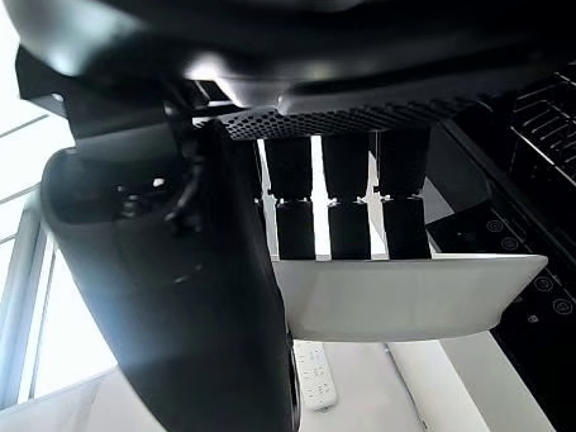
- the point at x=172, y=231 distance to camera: 5.2 centimeters
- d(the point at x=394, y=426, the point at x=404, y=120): 74.3 centimeters
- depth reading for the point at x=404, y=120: 8.9 centimeters
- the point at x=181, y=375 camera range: 6.1 centimeters
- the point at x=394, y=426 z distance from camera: 68.5 centimeters
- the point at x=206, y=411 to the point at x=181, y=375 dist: 1.0 centimeters
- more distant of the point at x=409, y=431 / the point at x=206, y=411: the point at x=409, y=431
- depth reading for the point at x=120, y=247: 5.1 centimeters
